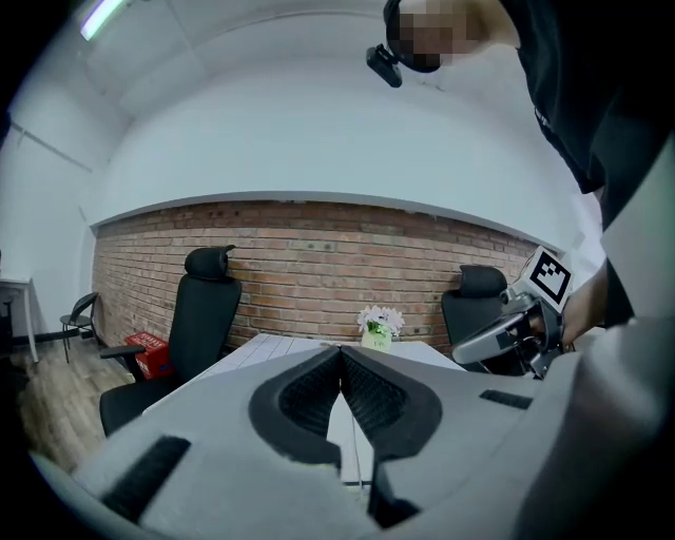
Input: How far from the camera would you say the spot at pixel (411,331) is in millimeters? Format: JSON
Output: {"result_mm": 777}
Input: Depth estimate for the spot at pixel (385,232), please. I need it in millimeters. Format: JSON
Output: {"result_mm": 816}
Input: Need depth of the spot at pixel (237,171) from the camera. I need it in millimeters. Format: JSON
Output: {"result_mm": 667}
